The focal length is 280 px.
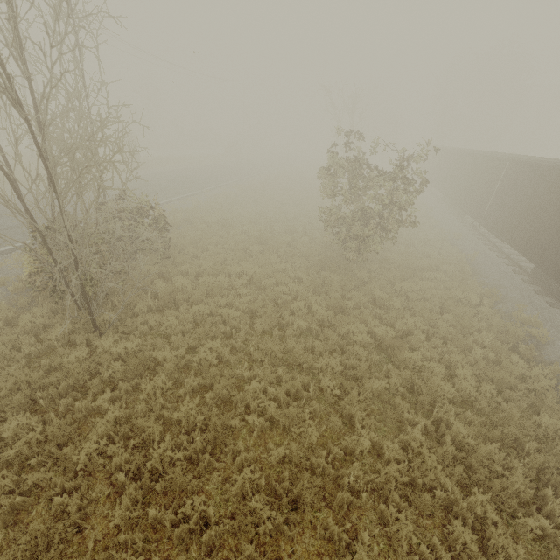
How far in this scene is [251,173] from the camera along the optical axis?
109 feet

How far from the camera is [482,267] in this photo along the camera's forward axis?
46.8 feet

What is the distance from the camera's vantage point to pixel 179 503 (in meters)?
4.67

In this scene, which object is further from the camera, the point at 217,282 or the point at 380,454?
the point at 217,282

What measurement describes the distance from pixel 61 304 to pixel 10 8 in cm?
697

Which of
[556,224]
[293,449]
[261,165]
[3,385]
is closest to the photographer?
[293,449]

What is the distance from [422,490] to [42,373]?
825 cm

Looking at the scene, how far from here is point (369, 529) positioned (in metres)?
4.62

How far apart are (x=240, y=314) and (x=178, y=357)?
2.25 meters

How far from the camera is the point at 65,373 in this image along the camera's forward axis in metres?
6.11

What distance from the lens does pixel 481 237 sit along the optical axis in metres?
18.5

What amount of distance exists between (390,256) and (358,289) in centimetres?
384

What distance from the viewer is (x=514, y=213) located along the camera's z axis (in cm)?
1378

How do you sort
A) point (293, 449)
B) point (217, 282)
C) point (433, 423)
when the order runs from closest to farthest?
point (293, 449)
point (433, 423)
point (217, 282)

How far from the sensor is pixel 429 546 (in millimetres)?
4531

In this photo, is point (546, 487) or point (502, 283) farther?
point (502, 283)

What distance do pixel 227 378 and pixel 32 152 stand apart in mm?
31750

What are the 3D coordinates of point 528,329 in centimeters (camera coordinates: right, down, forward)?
(810, 161, 911)

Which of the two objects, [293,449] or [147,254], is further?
[147,254]

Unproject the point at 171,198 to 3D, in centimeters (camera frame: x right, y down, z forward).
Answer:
(-773, -580, 1986)

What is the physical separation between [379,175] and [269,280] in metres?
6.31

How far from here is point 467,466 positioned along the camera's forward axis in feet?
18.6
